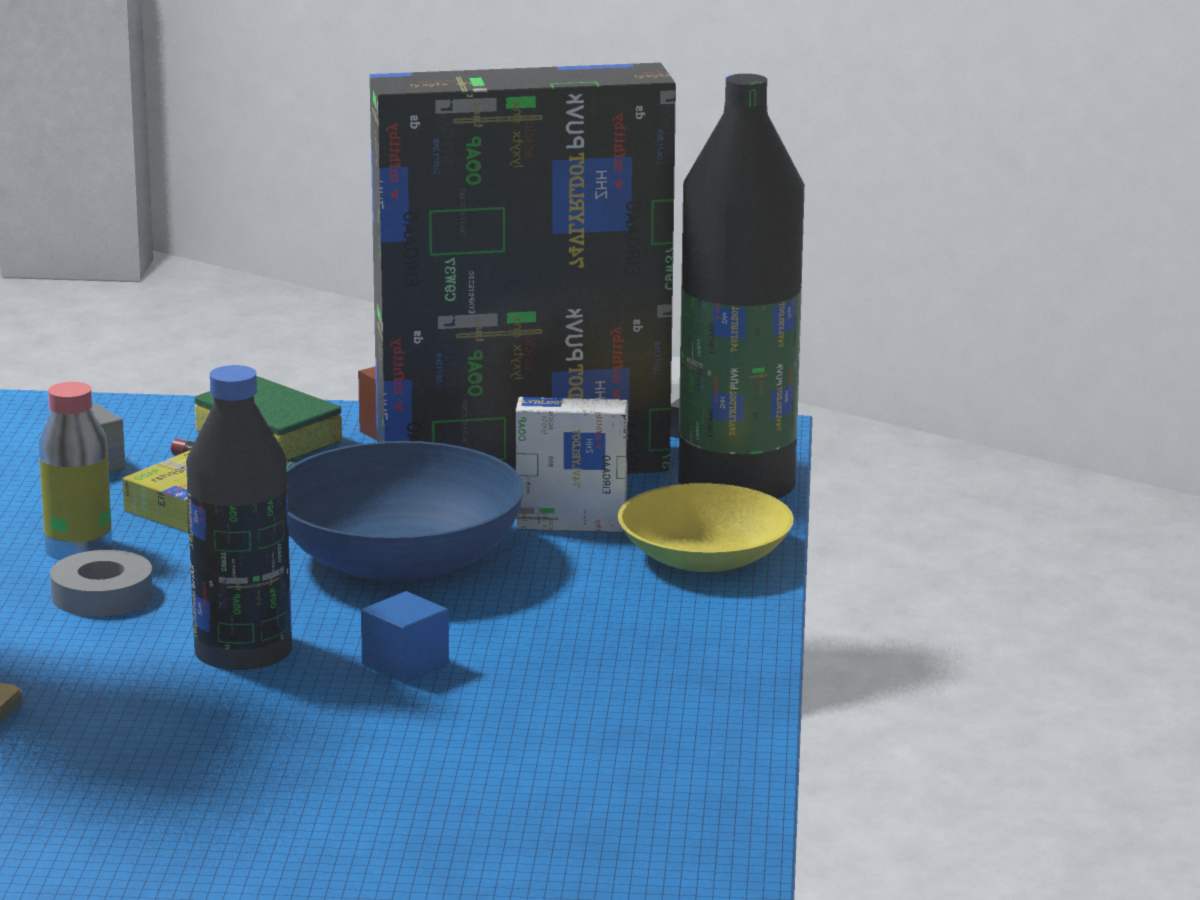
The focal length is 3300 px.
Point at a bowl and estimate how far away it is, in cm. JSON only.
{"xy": [401, 506], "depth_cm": 238.7}
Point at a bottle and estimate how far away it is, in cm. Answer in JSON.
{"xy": [741, 301], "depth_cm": 237.0}
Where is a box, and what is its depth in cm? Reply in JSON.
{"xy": [523, 250], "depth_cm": 240.2}
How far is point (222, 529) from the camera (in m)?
2.128
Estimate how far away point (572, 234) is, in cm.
240.4
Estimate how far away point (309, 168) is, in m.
5.430
